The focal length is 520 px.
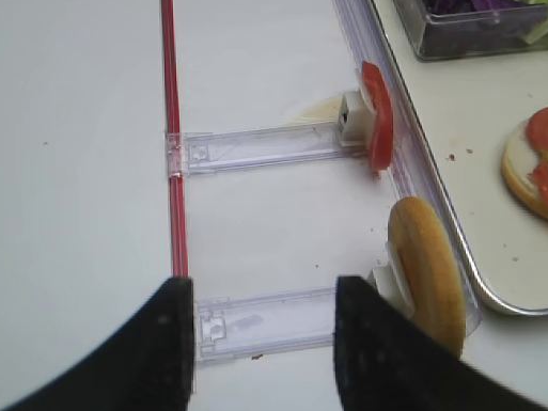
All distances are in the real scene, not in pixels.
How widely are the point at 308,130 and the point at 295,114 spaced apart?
19mm

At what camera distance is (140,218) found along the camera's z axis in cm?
35.1

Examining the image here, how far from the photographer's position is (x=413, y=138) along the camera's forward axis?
0.38 meters

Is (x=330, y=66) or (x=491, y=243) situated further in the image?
(x=330, y=66)

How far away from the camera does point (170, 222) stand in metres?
0.35

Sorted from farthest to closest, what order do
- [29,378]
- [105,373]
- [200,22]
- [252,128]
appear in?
1. [200,22]
2. [252,128]
3. [29,378]
4. [105,373]

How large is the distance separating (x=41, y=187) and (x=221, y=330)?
166 mm

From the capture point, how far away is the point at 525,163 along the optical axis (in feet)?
1.15

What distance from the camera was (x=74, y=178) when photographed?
0.37 m

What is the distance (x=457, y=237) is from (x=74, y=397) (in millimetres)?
297

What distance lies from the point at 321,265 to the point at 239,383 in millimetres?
88

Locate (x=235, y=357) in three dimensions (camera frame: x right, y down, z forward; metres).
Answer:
(-0.022, 0.088, 0.305)

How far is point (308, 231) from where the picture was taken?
0.35 meters

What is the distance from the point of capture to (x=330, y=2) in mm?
472

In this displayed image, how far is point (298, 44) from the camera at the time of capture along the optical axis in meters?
0.44

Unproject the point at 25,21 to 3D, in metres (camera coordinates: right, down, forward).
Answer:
(-0.216, -0.160, 0.451)

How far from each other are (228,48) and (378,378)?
15.31 inches

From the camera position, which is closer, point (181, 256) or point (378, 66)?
point (181, 256)

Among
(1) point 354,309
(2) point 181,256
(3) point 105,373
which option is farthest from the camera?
(2) point 181,256

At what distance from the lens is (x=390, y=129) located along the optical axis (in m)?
0.33

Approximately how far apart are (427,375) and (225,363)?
0.788ft

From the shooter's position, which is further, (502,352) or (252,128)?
(252,128)

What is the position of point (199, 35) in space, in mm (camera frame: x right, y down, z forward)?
(-64, -146, 445)
